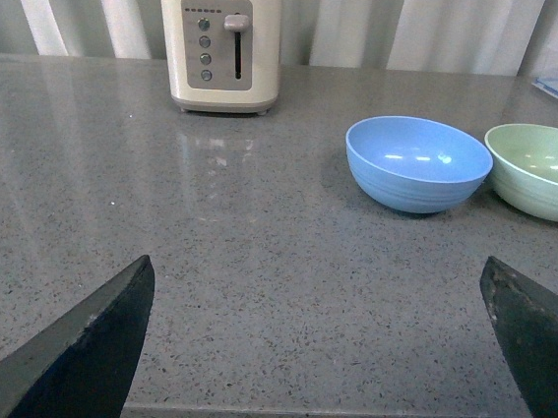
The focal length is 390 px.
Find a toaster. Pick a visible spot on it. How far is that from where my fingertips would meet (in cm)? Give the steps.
Where the fingertips would meet: pixel (311, 270), depth: about 10.2 cm
Toaster: pixel (221, 4), depth: about 46.4 cm
Forward = object depth - fingertip depth = 46.4 - 10.2 = 36.2 cm
Right of the fingertips: about -7.5 cm
Down from the fingertips: about -23.9 cm
Straight-line distance = sqrt(forward^2 + right^2 + down^2) = sqrt(36.2^2 + (-7.5)^2 + (-23.9)^2) = 44.0 cm
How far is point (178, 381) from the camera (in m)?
0.227
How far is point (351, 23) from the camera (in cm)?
74.2
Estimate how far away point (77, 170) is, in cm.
42.6
